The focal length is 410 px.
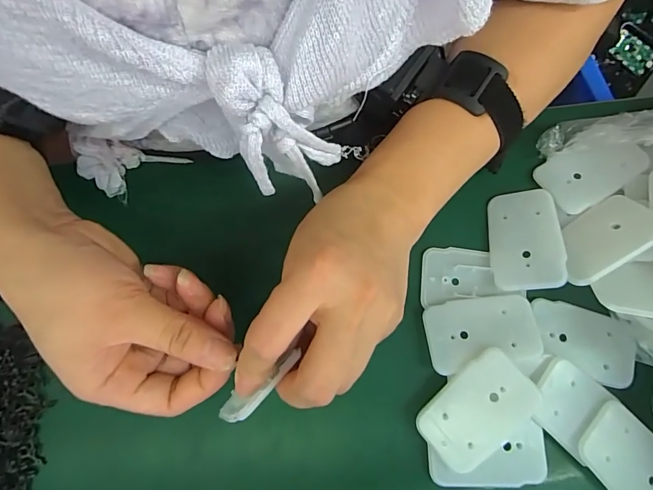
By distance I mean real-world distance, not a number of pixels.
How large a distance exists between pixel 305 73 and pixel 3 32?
0.349 ft

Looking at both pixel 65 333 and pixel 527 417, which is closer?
pixel 65 333

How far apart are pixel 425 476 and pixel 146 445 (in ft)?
0.555

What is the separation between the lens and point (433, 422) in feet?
0.793

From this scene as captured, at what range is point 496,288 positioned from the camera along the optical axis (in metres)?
0.266

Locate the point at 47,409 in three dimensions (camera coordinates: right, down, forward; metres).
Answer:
(-0.173, 0.102, 0.270)

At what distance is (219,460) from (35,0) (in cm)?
24.3

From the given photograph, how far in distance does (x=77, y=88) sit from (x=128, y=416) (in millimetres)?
197

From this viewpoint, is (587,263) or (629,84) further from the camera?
(629,84)

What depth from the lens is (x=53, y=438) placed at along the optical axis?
10.48 inches

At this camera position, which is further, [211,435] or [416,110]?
[211,435]

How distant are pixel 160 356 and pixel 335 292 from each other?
4.41 inches

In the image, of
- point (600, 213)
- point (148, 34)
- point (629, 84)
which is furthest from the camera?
point (629, 84)

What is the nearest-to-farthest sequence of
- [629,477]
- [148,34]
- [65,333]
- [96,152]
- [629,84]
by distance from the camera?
[148,34] → [65,333] → [629,477] → [96,152] → [629,84]

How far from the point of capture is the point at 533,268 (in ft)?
0.840

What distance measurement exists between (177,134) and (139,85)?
2.06 inches

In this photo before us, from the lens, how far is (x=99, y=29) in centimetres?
14.2

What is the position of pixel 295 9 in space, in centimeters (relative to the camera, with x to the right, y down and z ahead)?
(-1.1, -8.5, 14.7)

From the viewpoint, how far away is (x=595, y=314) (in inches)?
9.97

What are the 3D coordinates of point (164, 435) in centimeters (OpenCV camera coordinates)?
(-9.8, 11.6, 26.0)

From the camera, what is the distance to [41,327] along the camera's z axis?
0.192 m

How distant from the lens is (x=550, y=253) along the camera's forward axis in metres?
0.254

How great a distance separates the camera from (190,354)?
0.204m
